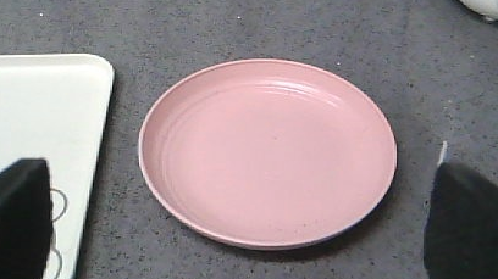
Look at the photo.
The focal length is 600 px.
Operator: Which direction, left or right, aligns the end effector with the pink plate at <265, 152>?
Robot: To line up with the pink plate at <265, 152>, the gripper must shift right.
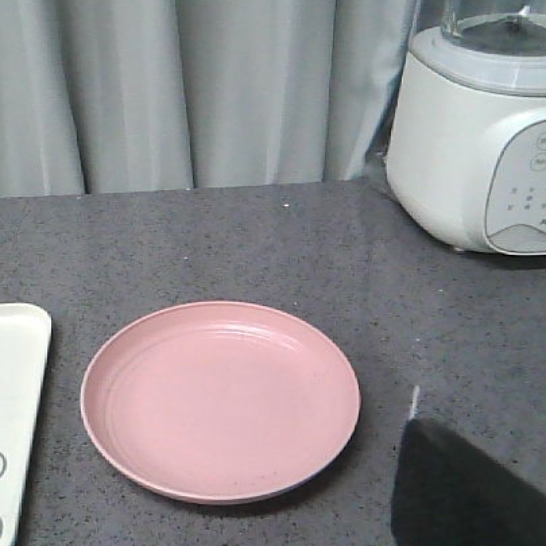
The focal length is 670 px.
Operator: Which direction, left or right, aligns the end effector with the pink plate at <216, 401>?
Robot: To line up with the pink plate at <216, 401>, the gripper must shift right.
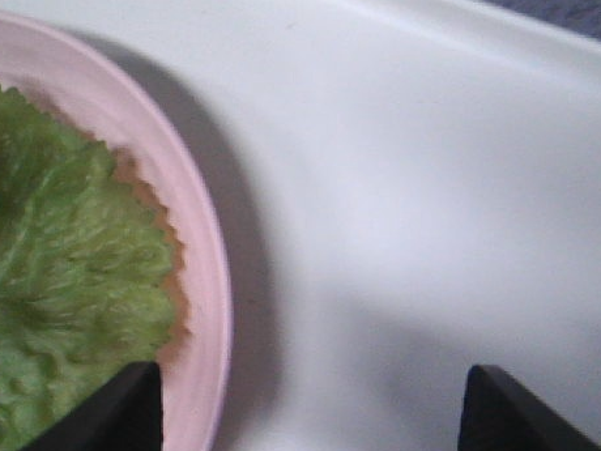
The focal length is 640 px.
Operator: Which direction, left or right, aligns the end effector with the pink plate at <33, 58>?
Robot: To line up with the pink plate at <33, 58>, the gripper must shift left.
